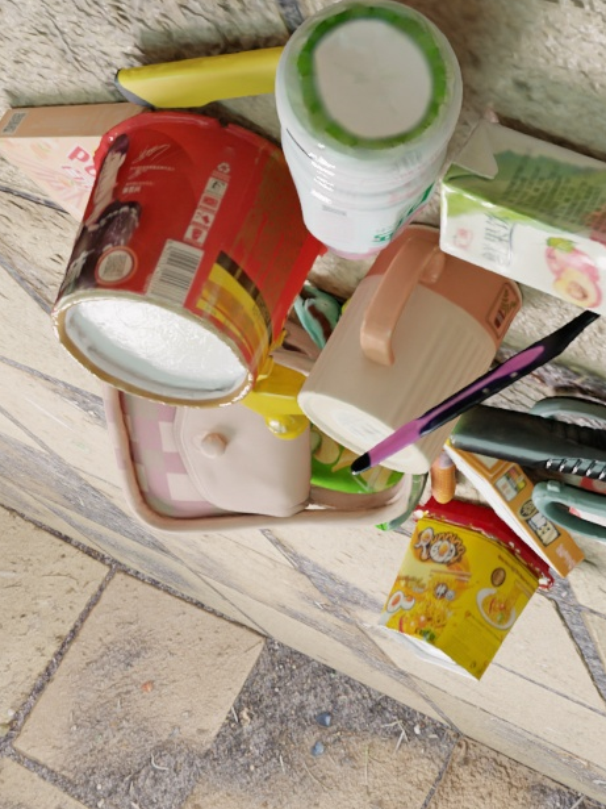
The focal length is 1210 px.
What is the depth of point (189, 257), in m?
0.589
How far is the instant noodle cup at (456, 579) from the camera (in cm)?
104.1
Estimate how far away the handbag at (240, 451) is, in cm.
87.6
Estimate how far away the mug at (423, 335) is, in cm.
61.9
